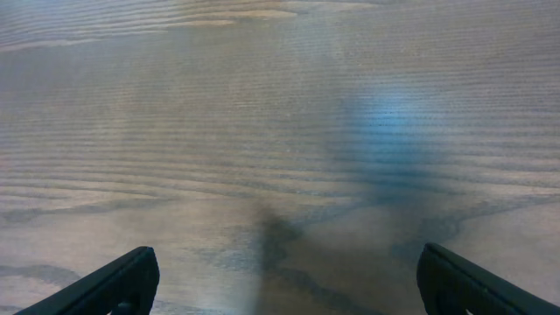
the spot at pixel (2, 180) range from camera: 0.241 meters
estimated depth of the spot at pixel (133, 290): 0.083 meters
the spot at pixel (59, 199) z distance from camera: 0.221 meters
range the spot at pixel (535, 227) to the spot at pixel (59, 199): 0.322 meters
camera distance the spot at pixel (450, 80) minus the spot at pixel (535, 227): 0.051 meters
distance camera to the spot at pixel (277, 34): 0.261 meters
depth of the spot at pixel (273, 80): 0.236 meters
